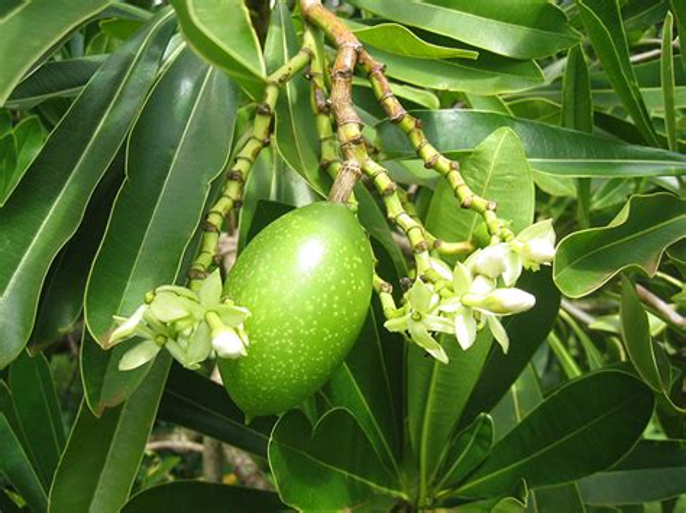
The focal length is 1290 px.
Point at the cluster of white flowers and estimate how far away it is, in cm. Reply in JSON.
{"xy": [475, 292], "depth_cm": 49.7}
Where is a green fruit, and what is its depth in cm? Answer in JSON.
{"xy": [298, 305], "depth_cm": 48.7}
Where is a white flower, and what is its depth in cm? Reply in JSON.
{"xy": [421, 320], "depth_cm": 49.8}
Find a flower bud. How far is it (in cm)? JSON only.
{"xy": [502, 301], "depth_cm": 49.4}
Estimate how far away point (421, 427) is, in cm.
65.9
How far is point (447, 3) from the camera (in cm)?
64.7
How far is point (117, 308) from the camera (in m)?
0.54
